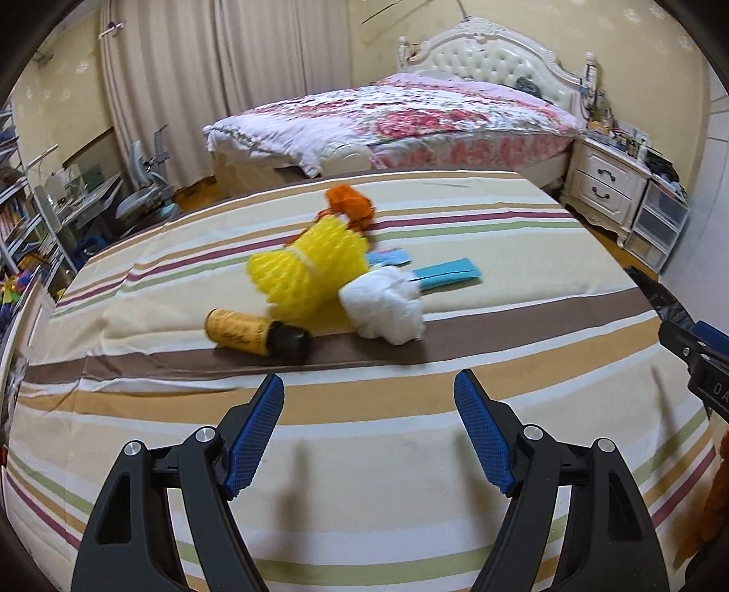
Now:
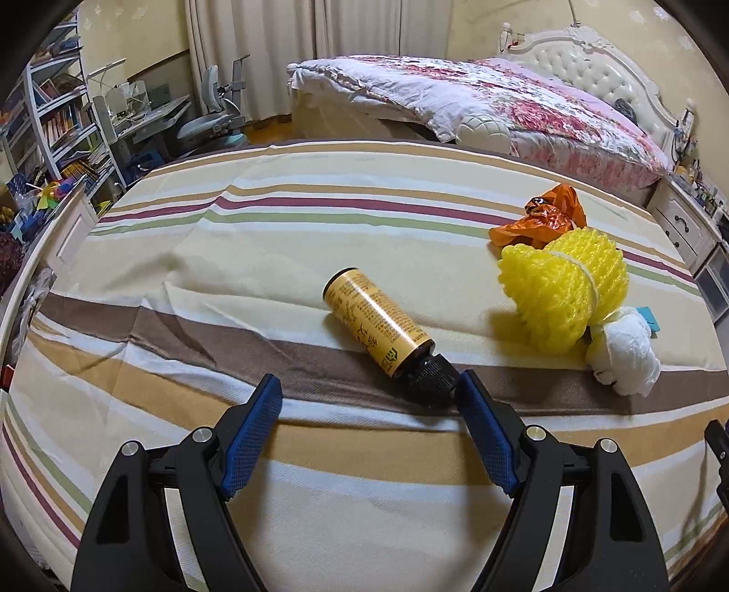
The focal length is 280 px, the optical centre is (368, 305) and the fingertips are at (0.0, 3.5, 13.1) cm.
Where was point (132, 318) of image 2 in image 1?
[83, 364]
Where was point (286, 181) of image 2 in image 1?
[169, 251]
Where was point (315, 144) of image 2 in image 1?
[193, 215]
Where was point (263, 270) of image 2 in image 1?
[148, 317]
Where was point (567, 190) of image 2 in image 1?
[337, 188]
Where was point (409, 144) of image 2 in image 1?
[257, 196]
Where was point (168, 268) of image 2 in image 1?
[101, 327]
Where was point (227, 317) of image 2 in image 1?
[129, 348]
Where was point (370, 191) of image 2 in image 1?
[218, 244]
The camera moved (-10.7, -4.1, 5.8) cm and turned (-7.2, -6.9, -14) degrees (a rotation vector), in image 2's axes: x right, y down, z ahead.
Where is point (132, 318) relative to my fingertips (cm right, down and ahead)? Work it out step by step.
Match in image 1: (83, 364)
Lens distortion: too large to triangulate
Estimated depth ≈ 13.9 cm
Right of the camera ≈ -15.9 cm
Down from the camera ≈ 0.9 cm
Offset = (right, down, depth) − fingertips = (-15.9, 0.9, 13.9) − (0.0, 3.5, 13.1) = (-15.9, -2.6, 0.8) cm
Between the fingers? no
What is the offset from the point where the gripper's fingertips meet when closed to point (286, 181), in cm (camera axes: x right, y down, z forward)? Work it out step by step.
Match in image 1: (169, 251)
Lens distortion: too large to triangulate
Estimated depth ≈ 22.4 cm
Right of the camera ≈ -7.2 cm
Down from the camera ≈ -11.1 cm
Offset = (right, down, depth) − fingertips = (-7.2, -11.1, 22.4) − (0.0, 3.5, 13.1) = (-7.2, -14.6, 9.3) cm
Between the fingers? no
